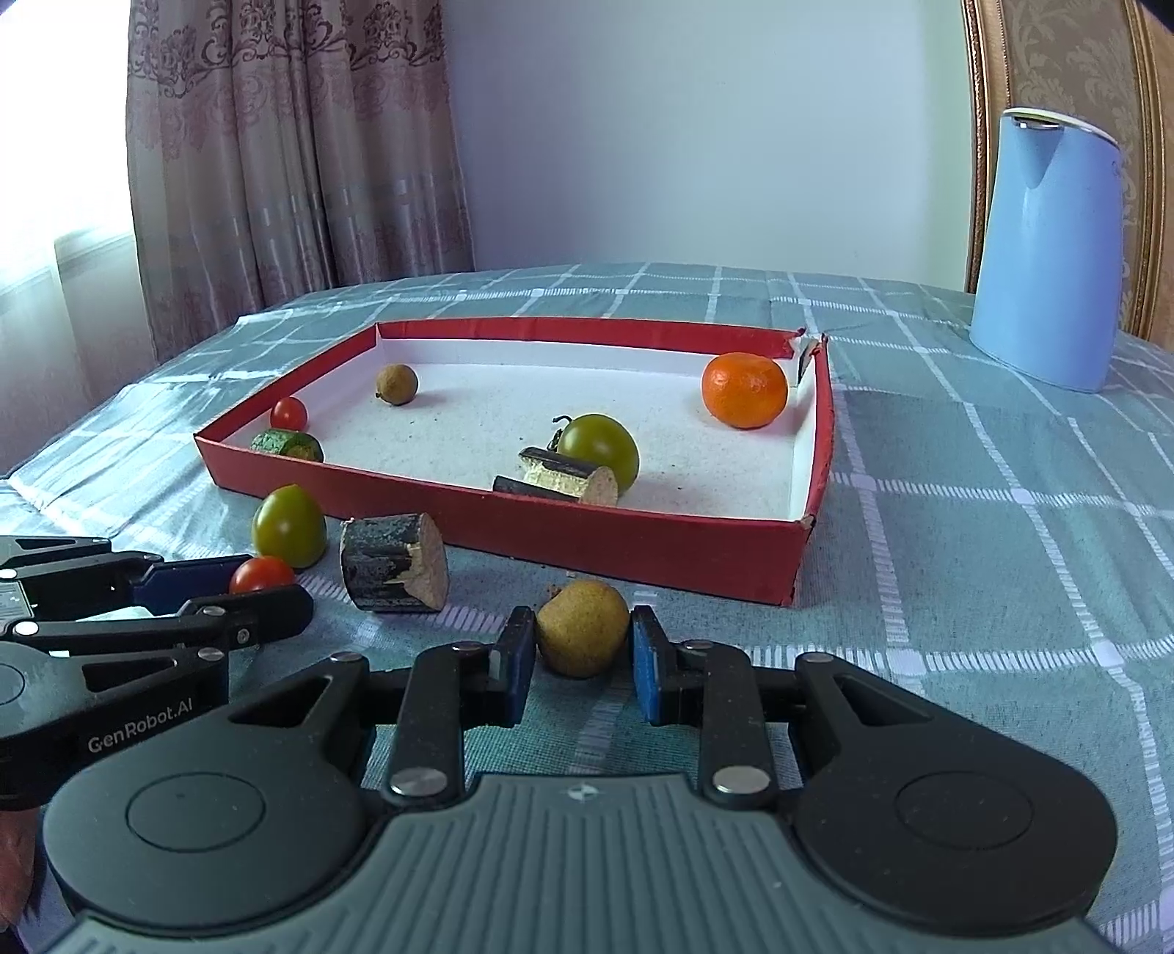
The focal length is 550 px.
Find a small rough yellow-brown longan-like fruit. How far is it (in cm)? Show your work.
Position in the image: (582, 637)
Endpoints: (582, 579), (582, 679)
Size in pixels = 679 - 579 = 100 px
Actual size ≈ 2.6 cm
Depth = focal length × actual size / size in pixels = 550 × 2.6 / 100 = 14.3 cm
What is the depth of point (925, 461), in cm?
24.0
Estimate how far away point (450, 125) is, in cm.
118.7
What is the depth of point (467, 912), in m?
0.04
